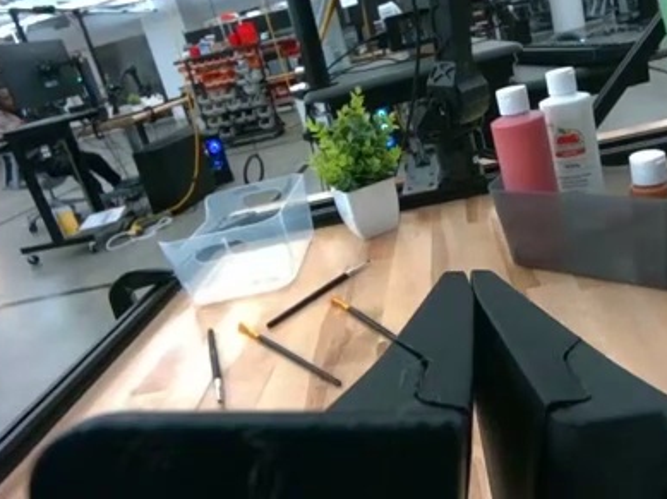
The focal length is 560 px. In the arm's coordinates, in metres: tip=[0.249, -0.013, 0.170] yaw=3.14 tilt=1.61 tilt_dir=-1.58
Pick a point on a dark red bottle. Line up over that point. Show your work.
Dark red bottle: at (648, 179)
Spot straight below the gripper: below the image
Offset right in the image: about 0.153 m
Offset up in the image: about 0.328 m
Image right, in the arm's axes = (cos(yaw), sin(yaw)) = (cos(3.14), sin(3.14)) = (-1.000, 0.002)
Image up, in the arm's axes = (-sin(yaw), cos(yaw)) = (-0.002, -1.000)
Move = offset right * image right + offset up * image up = 0.153 * (-1.000, 0.002) + 0.328 * (-0.002, -1.000) = (-0.154, -0.328) m
New position = tip + move = (0.249, -0.013) + (-0.154, -0.328) = (0.095, -0.341) m
Distance to move = sqrt((-0.154)^2 + (-0.328)^2) = 0.362 m
Lined up before moving (within 0.02 m)? 0.362 >= 0.02, so no
